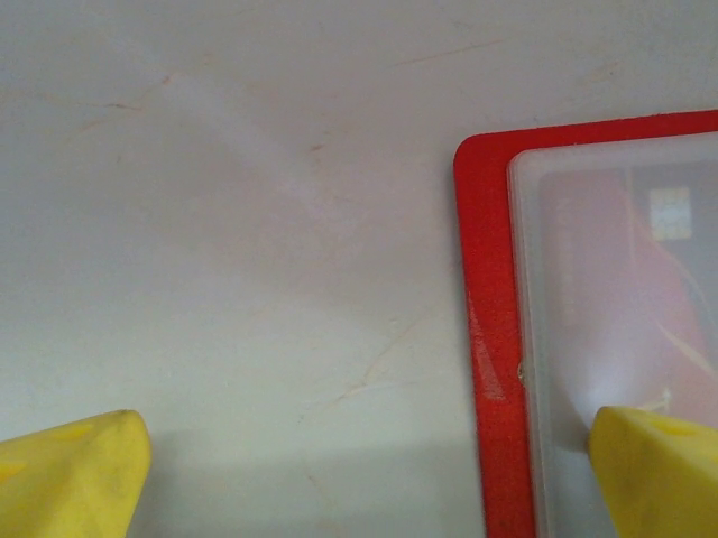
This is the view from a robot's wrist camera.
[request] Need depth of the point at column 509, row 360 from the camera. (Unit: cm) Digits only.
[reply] 10.1
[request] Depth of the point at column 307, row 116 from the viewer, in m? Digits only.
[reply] 0.107
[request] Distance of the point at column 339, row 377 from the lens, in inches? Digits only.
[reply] 4.1
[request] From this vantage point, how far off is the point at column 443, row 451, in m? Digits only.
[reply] 0.102
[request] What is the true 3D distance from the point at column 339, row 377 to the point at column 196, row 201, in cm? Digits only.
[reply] 5.5
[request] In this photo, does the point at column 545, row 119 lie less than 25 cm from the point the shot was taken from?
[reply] yes
